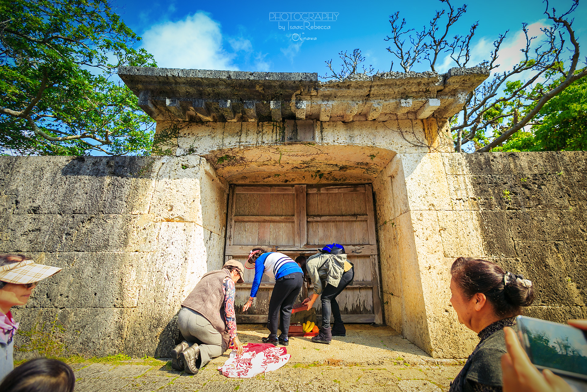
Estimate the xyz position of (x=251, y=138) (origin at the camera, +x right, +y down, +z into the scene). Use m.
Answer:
(-0.66, -0.90, 3.89)

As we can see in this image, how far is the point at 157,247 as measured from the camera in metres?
3.40

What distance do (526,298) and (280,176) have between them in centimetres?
419

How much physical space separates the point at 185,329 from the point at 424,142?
4.18 m

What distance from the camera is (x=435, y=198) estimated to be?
11.6 ft

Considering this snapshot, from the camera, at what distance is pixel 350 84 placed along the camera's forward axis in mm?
3453

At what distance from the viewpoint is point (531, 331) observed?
75cm

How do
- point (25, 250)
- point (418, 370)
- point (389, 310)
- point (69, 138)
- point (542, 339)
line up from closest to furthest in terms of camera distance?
point (542, 339) → point (418, 370) → point (25, 250) → point (389, 310) → point (69, 138)

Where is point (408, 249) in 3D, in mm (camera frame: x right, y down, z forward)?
(1685, 779, 3615)

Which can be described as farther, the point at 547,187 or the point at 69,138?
the point at 69,138

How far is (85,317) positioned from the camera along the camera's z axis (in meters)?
3.16

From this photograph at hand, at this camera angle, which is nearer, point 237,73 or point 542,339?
point 542,339

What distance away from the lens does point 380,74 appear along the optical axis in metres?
3.41

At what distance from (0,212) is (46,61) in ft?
21.1

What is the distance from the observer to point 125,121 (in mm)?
10031

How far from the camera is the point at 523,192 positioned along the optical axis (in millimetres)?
3496

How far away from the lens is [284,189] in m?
5.14

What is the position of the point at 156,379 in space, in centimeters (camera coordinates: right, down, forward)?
(-142, 190, 256)

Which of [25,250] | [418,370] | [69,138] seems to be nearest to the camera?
[418,370]

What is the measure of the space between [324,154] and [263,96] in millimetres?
1344

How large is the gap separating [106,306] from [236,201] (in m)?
2.63

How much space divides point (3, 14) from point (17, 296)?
10.0 meters

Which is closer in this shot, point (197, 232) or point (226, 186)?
point (197, 232)
